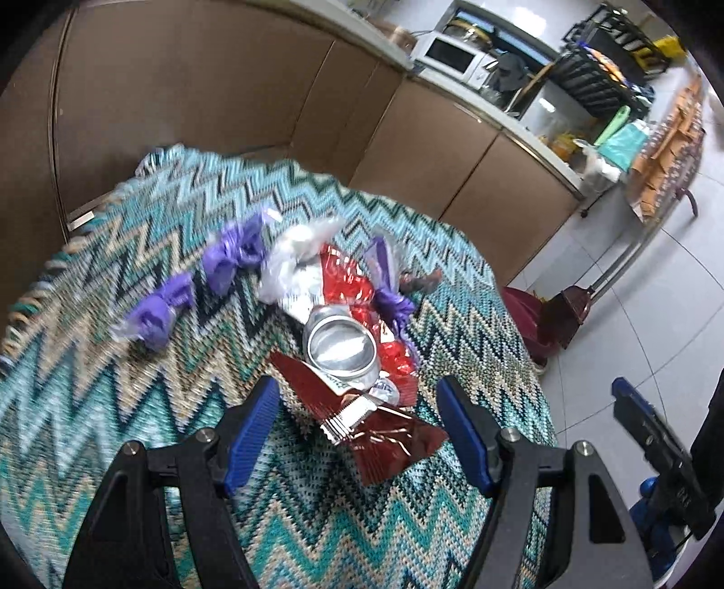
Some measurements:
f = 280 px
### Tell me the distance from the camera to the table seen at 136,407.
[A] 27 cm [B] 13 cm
B

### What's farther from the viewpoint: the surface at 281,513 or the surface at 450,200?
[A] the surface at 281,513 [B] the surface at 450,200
B

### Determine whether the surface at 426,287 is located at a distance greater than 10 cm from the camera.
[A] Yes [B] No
A

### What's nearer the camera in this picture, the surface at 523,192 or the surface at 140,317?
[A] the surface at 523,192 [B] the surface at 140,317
B

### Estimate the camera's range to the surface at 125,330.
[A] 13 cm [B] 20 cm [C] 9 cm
A

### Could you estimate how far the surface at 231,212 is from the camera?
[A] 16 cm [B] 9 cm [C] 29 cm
C

